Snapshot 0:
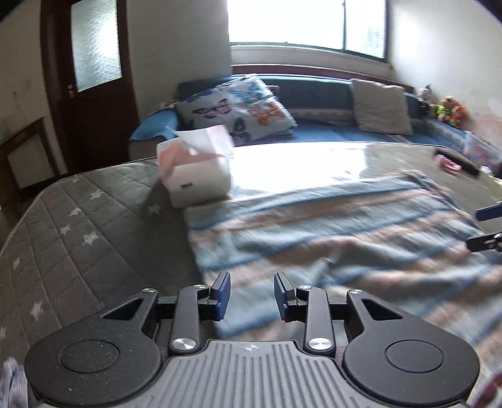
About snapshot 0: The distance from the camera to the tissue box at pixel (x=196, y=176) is 28.5 cm.
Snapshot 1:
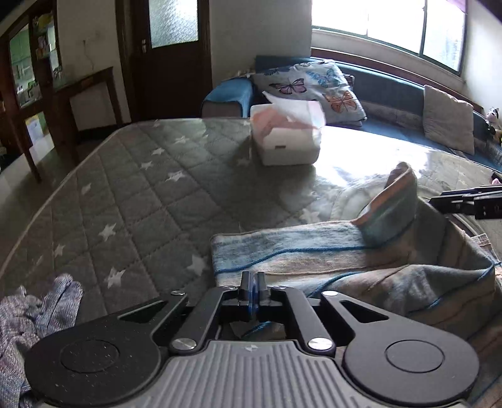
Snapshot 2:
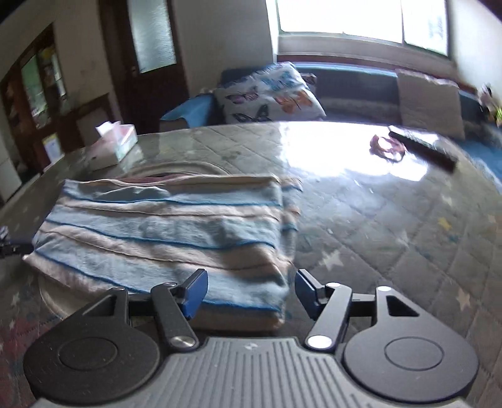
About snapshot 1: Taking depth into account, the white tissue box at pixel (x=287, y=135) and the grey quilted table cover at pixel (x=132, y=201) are 22.9 cm apart.
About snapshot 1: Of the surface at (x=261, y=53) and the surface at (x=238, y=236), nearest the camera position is the surface at (x=238, y=236).
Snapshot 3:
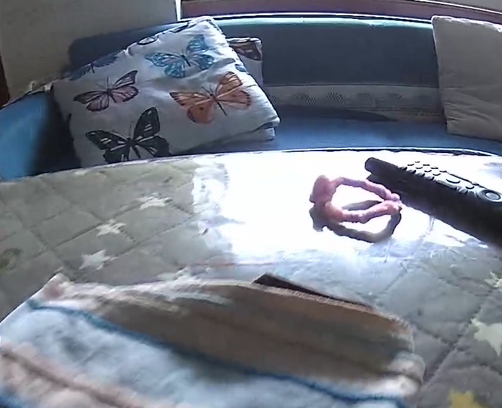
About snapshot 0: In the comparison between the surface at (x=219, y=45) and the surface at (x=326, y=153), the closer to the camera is the surface at (x=326, y=153).
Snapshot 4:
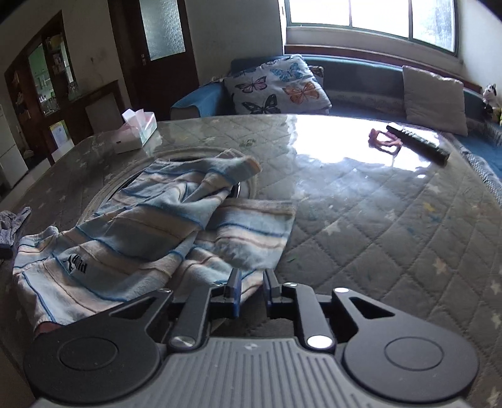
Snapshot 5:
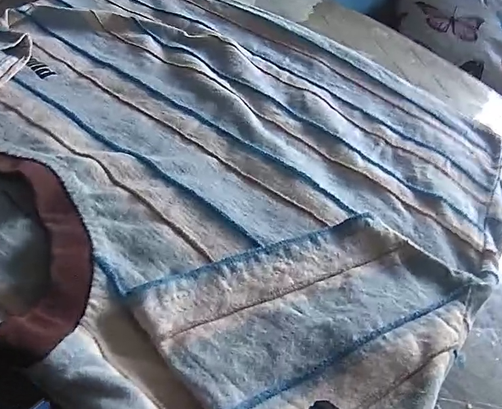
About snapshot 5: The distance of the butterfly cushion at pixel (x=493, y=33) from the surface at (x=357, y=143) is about 137.1 cm.
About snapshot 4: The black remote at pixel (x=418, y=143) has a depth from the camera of 39.3 cm.
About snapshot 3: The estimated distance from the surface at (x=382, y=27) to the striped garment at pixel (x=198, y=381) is 173.0 cm.
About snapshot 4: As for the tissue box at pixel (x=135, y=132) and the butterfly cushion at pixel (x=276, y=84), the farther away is the butterfly cushion.
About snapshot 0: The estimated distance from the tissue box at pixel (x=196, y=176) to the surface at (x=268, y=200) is 9.8 cm.
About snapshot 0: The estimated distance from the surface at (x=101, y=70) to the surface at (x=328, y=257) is 241.2 cm.
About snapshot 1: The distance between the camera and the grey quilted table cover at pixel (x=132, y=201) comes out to 27.9 cm.
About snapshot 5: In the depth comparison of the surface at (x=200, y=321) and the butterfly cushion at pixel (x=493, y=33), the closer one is the surface at (x=200, y=321).
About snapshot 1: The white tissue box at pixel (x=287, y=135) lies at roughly 30.6 cm from the camera.
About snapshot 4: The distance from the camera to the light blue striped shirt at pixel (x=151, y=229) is 24.3 cm.
